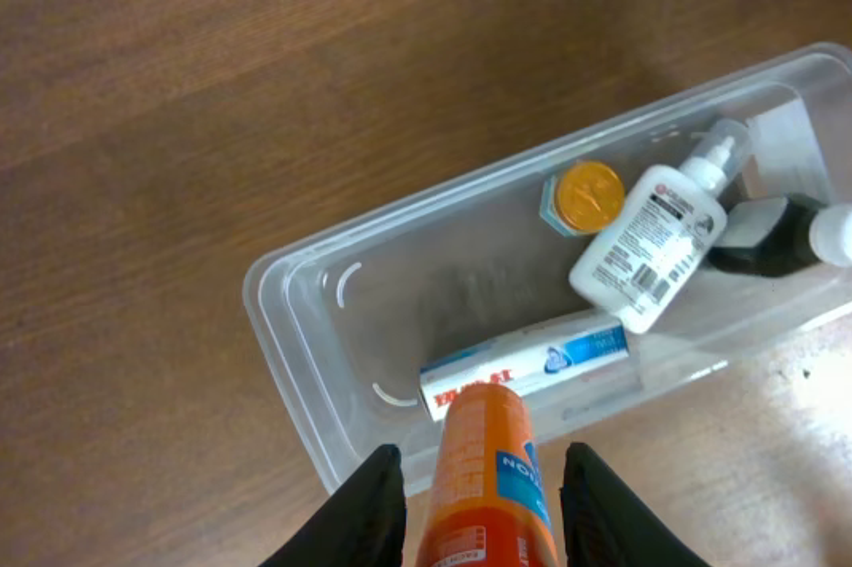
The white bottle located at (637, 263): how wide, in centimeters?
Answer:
6.0
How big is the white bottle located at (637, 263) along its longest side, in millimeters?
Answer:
148
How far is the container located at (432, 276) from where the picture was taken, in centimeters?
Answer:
34.2
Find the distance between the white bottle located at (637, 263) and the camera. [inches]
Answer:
12.4
